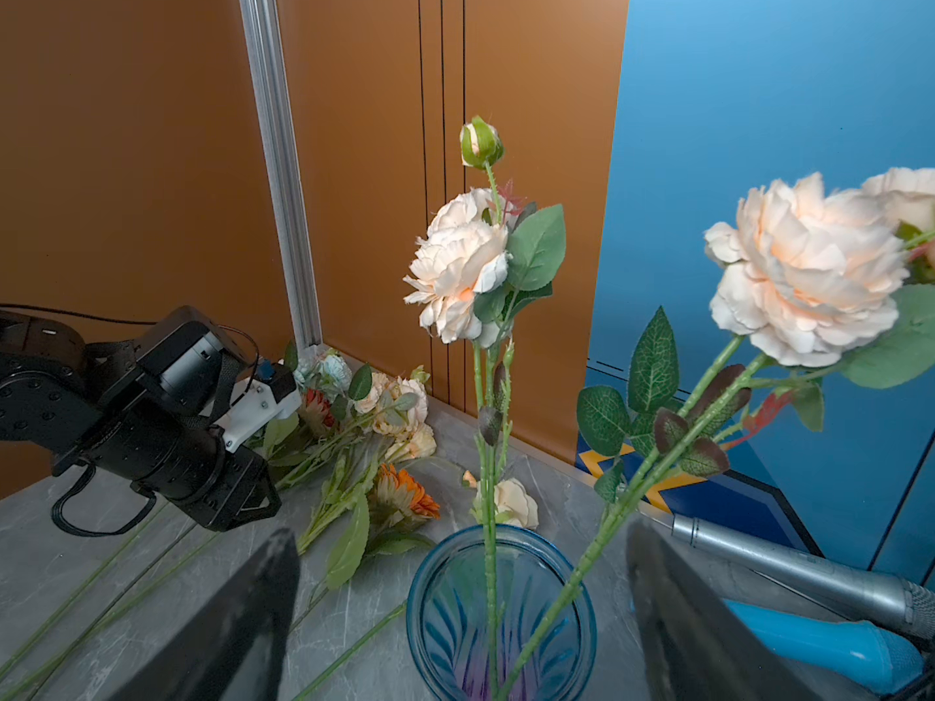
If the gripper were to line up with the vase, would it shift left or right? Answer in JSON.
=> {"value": "right"}
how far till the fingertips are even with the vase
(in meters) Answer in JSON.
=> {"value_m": 0.113}
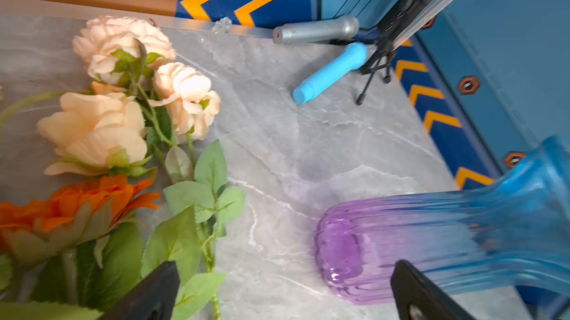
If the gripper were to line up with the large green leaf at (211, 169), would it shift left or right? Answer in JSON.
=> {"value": "left"}
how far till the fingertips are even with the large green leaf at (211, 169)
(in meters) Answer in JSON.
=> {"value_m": 0.122}
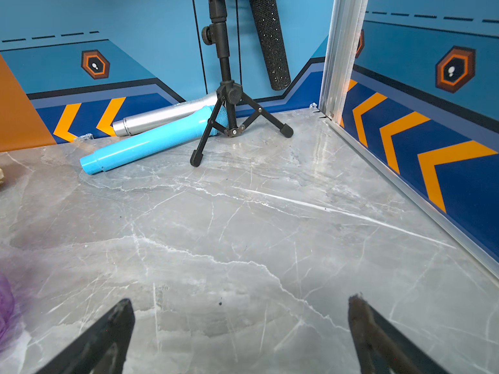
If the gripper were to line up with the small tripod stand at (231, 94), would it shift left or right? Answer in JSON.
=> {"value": "left"}
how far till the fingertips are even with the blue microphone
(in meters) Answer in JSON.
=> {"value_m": 0.304}
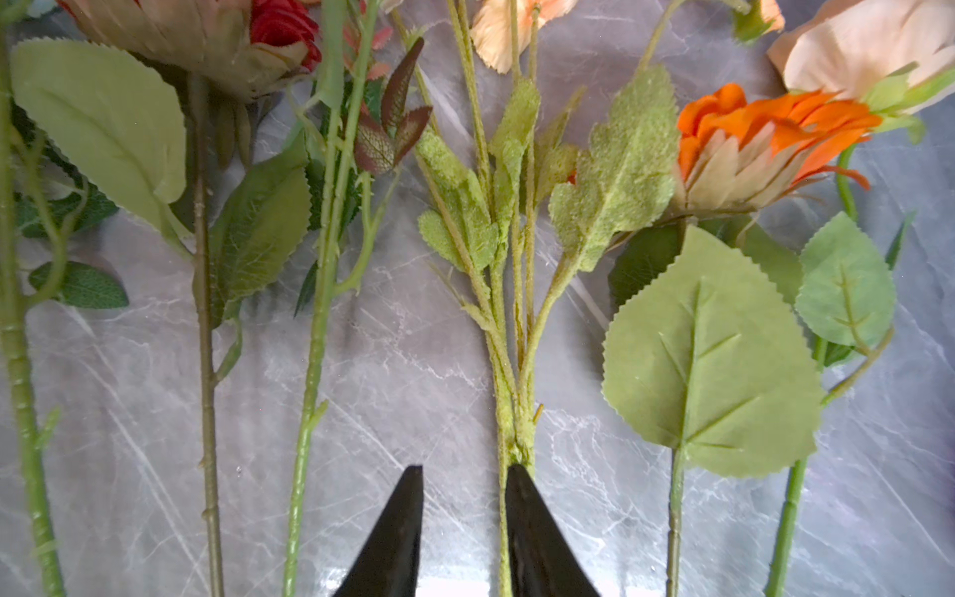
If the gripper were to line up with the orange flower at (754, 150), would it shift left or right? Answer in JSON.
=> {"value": "right"}
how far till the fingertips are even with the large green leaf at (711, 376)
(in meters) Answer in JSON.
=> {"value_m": 0.037}
